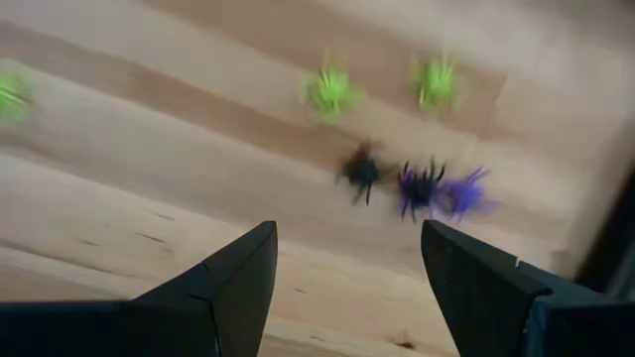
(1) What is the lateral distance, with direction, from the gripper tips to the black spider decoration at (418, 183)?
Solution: Right: 41 mm
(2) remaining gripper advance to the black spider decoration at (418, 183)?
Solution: 69 mm
